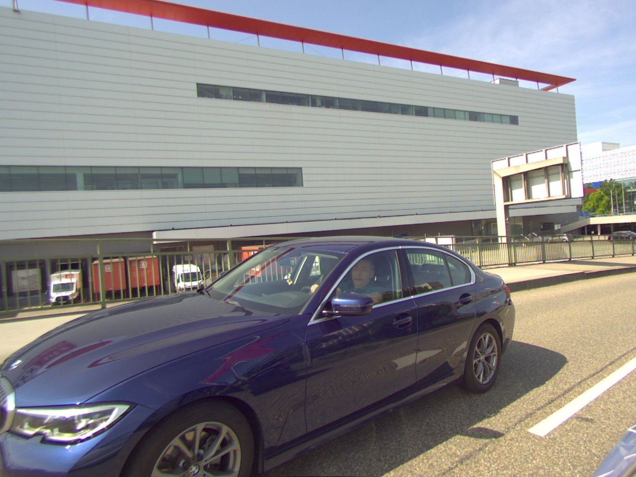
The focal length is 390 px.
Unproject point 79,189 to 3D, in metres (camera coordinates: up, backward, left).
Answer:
(4.78, -40.16, 24.12)

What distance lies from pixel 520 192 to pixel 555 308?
10.0m

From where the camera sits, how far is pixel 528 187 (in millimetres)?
15997

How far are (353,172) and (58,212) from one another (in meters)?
34.6

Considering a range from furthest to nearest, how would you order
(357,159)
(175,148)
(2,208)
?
(357,159) → (175,148) → (2,208)

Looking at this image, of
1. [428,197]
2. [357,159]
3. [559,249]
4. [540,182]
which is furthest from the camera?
[428,197]

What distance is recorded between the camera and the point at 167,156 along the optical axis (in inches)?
1726

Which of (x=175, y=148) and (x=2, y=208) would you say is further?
(x=175, y=148)

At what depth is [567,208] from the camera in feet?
222

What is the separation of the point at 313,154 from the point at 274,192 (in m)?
7.33

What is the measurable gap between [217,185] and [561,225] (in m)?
57.9

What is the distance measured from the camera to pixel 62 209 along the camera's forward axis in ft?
129

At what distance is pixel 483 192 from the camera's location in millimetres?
65556

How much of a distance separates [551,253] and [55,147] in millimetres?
43408

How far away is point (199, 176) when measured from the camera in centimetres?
4539

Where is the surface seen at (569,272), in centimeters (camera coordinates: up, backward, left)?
(-102, -1217, -780)

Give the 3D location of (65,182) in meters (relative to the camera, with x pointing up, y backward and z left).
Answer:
(5.36, -39.69, 25.19)

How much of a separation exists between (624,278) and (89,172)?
4411cm

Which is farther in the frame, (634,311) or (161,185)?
(161,185)

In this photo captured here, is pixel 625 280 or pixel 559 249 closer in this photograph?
pixel 625 280

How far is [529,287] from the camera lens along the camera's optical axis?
10.5 meters

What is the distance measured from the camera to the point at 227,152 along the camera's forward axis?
46840 millimetres

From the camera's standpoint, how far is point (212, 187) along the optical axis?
45930 millimetres
